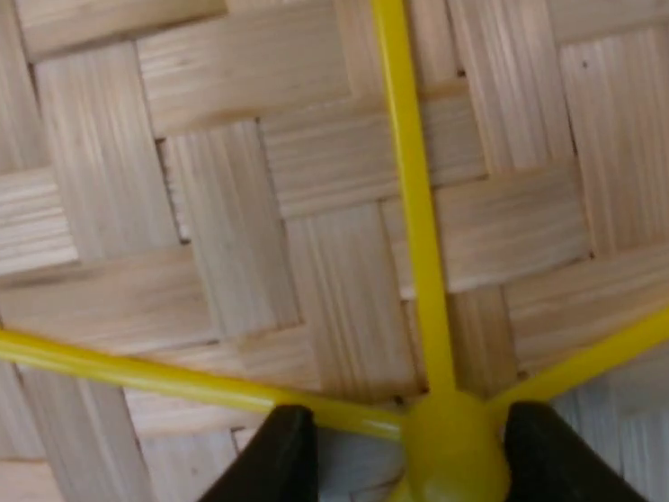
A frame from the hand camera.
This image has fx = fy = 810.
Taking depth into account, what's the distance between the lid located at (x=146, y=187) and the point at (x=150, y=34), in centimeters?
2.0 cm

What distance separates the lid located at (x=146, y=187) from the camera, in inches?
4.5 in

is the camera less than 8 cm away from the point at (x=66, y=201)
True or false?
false

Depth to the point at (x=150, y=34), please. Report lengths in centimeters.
10.8 cm

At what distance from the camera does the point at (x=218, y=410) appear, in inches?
4.9 in

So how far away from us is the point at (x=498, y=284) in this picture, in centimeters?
11.9 cm

